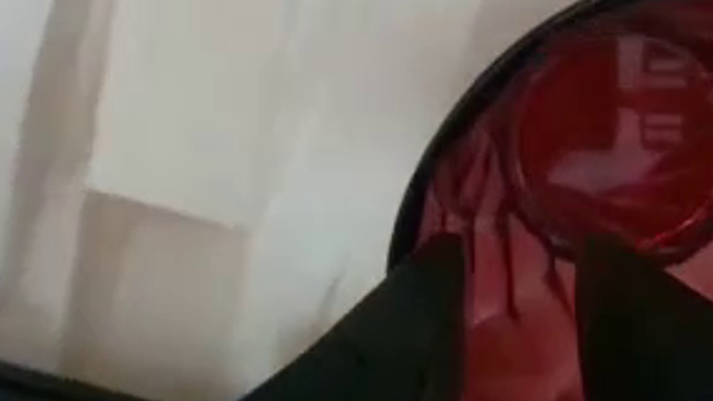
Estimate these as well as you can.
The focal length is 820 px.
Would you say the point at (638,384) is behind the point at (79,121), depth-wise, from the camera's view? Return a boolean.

false

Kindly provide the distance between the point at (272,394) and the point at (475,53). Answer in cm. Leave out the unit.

15.3

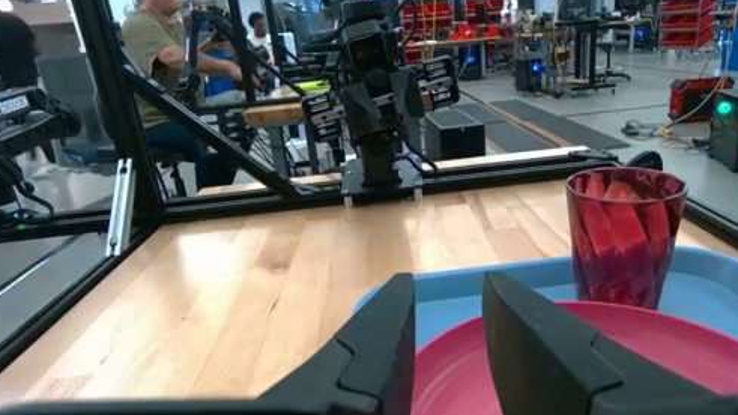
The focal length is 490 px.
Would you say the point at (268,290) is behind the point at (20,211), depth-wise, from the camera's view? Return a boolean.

false

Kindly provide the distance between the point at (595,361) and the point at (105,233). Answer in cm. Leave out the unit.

82.6

